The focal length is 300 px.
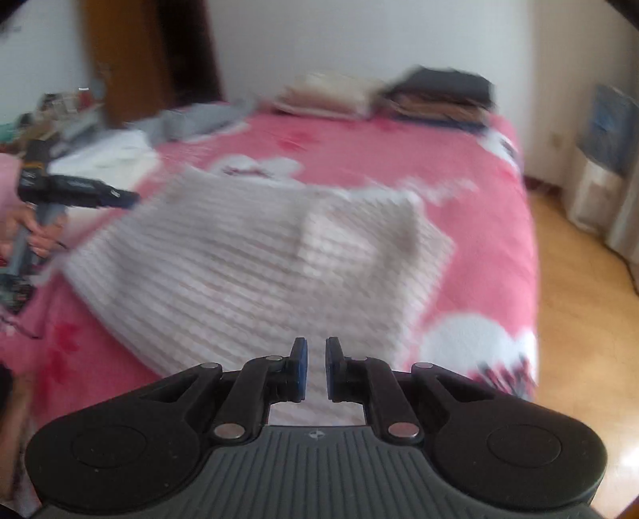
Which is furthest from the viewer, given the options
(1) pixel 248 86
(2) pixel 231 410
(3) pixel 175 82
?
(3) pixel 175 82

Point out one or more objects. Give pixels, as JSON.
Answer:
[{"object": "wooden floor", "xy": [578, 319]}]

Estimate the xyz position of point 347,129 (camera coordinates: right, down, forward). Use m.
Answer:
(0.065, -0.322, 0.606)

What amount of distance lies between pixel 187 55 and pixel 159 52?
0.455m

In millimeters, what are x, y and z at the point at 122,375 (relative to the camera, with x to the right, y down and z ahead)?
(-191, 98, 233)

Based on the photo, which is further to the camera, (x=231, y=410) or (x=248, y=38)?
(x=248, y=38)

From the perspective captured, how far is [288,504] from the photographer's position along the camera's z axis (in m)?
0.039

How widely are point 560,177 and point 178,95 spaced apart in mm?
3121

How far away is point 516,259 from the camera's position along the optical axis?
0.310 m

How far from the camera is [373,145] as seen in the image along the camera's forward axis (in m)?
0.530

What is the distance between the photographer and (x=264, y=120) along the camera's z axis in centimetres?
72.0

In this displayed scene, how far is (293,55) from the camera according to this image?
1470 millimetres

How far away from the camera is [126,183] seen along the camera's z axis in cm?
53.6

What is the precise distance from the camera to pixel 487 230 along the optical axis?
1.072ft

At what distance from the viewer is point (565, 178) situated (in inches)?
45.12

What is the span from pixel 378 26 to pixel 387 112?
100.4cm

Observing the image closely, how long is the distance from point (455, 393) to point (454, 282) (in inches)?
8.90

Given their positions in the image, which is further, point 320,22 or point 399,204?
point 320,22
